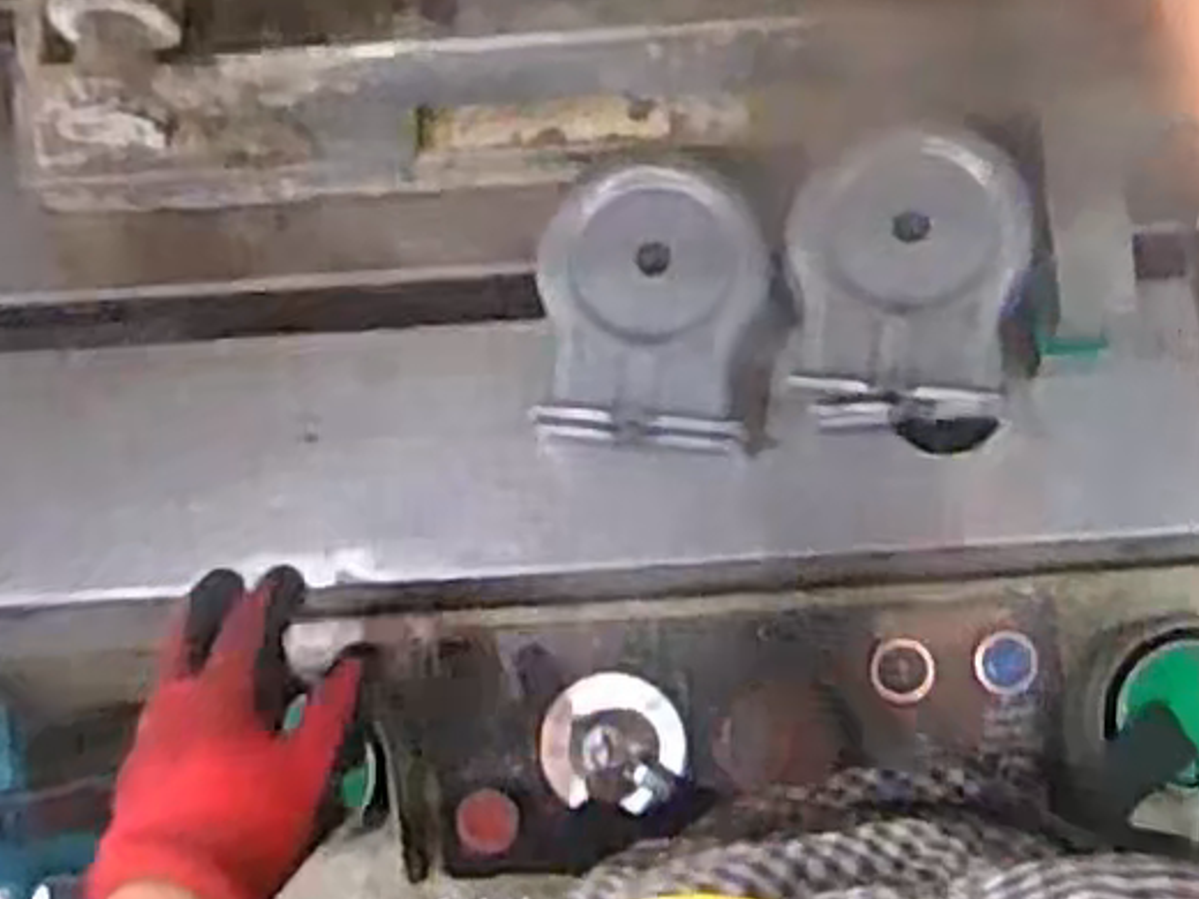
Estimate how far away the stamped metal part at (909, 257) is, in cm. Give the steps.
Opposite edges: (922, 124), (922, 426)
True size ≈ 12.4 cm
Apparent size = 426 − 124 = 302 px
Focal length ≈ 1480 px
Depth = focal length × true size ÷ apparent size = 1480 × 12.4 ÷ 302 = 60.8 cm
